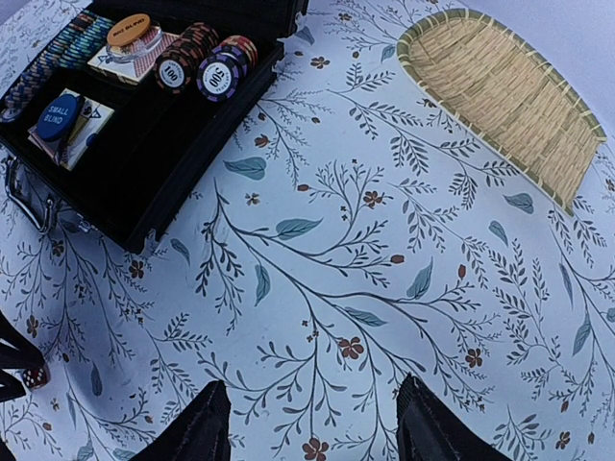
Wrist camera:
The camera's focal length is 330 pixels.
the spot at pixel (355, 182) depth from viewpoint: 0.240 m
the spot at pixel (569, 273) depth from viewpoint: 0.217 m
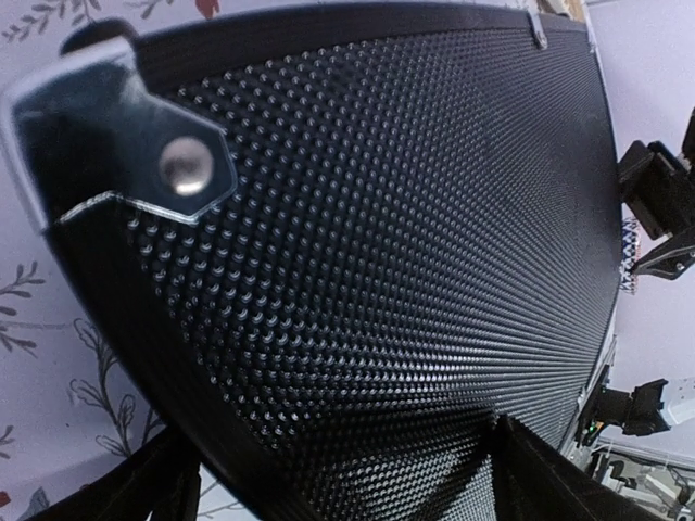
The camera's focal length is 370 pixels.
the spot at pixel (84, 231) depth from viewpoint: 0.051 m
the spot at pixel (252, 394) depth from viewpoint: 0.064 m
